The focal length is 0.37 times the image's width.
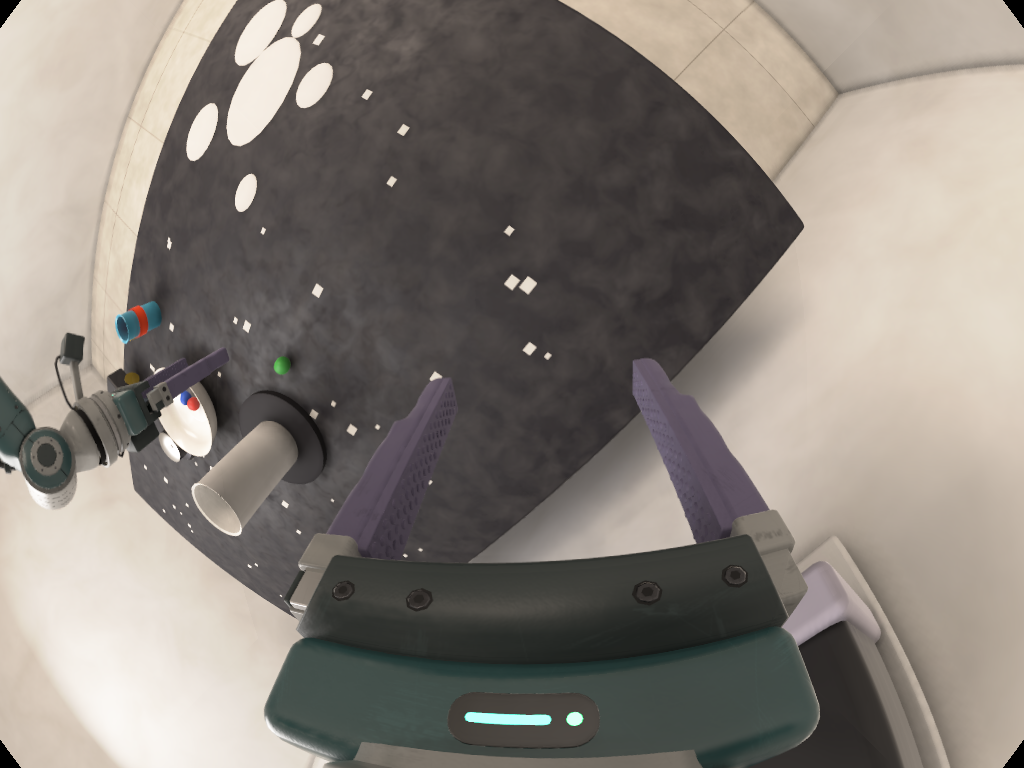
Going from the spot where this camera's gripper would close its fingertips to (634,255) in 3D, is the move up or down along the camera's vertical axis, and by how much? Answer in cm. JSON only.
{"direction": "up", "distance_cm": 15.3}

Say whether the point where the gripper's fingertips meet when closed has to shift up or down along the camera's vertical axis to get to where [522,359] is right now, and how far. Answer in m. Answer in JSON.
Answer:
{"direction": "up", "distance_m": 0.032}

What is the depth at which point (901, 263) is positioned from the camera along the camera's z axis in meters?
0.371

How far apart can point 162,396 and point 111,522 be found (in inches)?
85.90

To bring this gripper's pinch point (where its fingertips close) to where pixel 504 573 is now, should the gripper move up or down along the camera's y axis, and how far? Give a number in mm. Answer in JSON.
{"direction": "down", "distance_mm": 31}

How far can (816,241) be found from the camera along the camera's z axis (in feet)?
2.011

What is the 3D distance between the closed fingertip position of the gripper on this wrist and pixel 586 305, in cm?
30.2

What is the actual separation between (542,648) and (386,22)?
1.882 feet

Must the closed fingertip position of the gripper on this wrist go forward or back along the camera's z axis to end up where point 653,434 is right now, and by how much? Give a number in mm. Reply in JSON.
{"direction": "back", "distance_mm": 38}

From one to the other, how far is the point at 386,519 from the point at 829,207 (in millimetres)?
1059

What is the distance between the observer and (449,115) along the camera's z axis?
35.5cm

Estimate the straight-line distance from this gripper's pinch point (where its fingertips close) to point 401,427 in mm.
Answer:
67

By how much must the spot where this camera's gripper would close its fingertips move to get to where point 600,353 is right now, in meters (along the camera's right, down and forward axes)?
(0.099, -0.039, 0.301)

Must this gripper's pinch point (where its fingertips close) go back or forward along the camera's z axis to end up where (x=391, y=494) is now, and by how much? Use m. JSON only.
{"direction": "back", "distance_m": 0.070}

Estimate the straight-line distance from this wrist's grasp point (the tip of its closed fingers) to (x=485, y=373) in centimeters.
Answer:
32.9

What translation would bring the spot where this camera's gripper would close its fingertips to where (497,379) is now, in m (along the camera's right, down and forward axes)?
(-0.033, -0.006, 0.327)

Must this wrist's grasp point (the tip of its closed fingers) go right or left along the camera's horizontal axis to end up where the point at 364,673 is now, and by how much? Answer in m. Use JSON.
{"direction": "left", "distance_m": 0.035}

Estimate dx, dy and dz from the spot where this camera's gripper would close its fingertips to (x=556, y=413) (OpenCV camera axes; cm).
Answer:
(4.7, 4.0, 34.3)

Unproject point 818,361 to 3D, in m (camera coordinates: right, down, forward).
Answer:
(0.519, -0.038, 0.488)

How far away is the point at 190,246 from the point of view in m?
0.431
